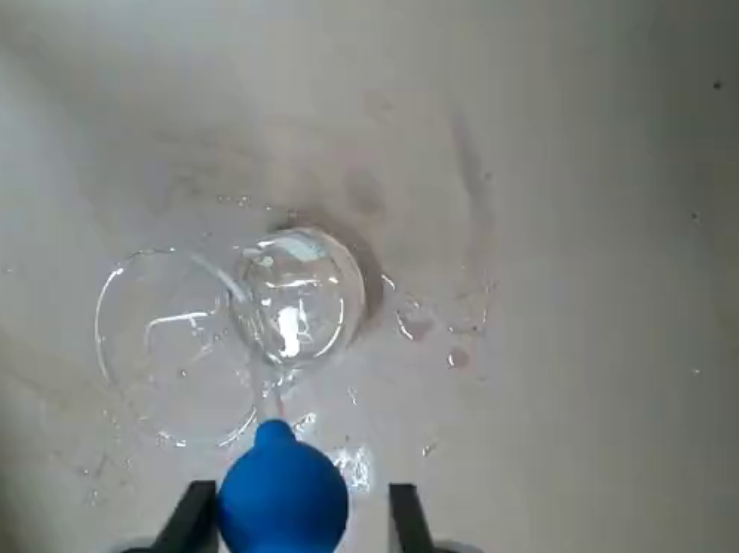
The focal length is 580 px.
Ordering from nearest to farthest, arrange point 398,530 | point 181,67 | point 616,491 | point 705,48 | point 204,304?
point 398,530, point 705,48, point 616,491, point 181,67, point 204,304

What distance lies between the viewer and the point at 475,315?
0.32 metres

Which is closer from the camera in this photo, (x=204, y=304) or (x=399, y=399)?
(x=399, y=399)

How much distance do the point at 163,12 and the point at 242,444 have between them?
0.937 ft

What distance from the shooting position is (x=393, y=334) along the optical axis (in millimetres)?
338

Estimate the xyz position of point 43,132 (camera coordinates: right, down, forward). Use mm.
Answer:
(-236, -105, 407)

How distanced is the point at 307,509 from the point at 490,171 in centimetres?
21.5

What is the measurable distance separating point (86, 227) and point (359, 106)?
0.23m

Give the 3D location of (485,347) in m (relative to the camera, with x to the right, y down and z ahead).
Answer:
(0.064, 0.040, 0.320)

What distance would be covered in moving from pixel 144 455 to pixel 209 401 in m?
0.09

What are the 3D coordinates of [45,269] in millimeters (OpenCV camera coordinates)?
(-252, -6, 431)

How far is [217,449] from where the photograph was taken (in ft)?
1.31

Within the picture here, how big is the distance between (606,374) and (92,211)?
351 millimetres

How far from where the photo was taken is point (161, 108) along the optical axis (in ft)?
1.21

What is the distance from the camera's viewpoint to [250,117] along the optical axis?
34.7cm

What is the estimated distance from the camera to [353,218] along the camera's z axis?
1.096 ft

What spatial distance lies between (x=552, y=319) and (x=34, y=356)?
401 mm

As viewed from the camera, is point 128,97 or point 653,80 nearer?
point 653,80

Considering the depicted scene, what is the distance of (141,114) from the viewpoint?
1.226 feet

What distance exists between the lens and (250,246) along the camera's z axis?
35.9cm

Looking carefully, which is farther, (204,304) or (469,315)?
(204,304)

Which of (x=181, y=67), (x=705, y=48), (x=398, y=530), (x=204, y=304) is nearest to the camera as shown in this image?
(x=398, y=530)

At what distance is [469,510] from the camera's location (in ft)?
1.11
